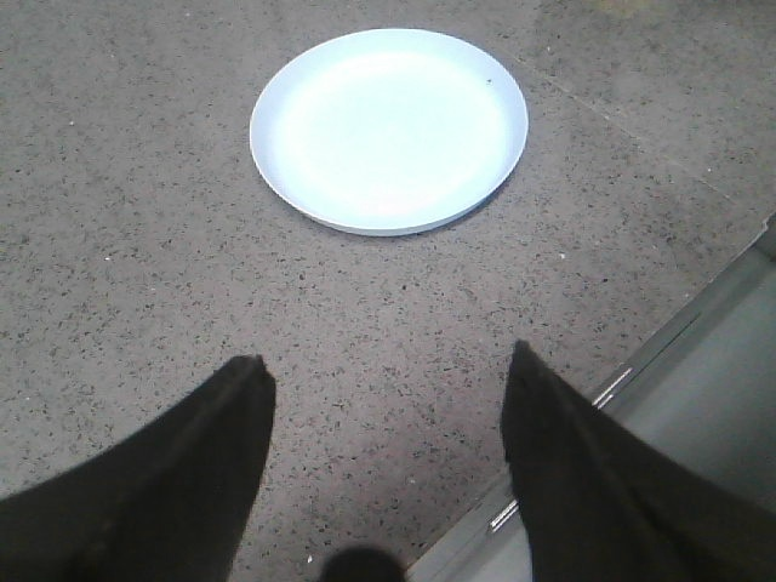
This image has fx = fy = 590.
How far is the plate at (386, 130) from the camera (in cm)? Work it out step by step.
Physical size: about 18.1 cm
Edges: (250, 132), (526, 132)
Size in pixels = 526 - 250 = 276 px
Distance from the camera = focal length * physical size / size in pixels = 590 * 18.1 / 276 = 38.7 cm
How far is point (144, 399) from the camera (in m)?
0.32
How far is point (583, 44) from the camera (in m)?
0.45
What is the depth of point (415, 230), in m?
0.35
